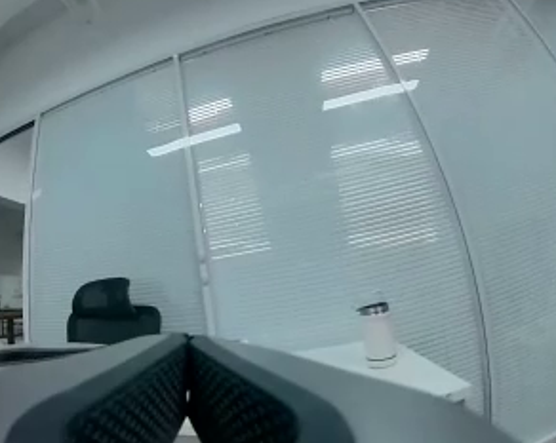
Operator: The surface at (x=216, y=94) is how far from the camera? In meters, please. Round it.
Robot: About 1.4 metres
Operator: Camera-to-surface at (x=149, y=141) range? In meters, please. Round it.
Robot: About 1.4 metres
Operator: Tell me the distance between the camera and the surface at (x=44, y=181). In meters, please. Round it.
Robot: About 1.4 metres
Operator: Where along the depth axis is the surface at (x=16, y=120), counting from the camera? In meters, please. Round it.
Robot: About 1.5 metres
Operator: Roughly how far is the surface at (x=216, y=94) from the surface at (x=16, y=120) in the actual scene? In meters, please. Round it.
Robot: About 1.7 metres
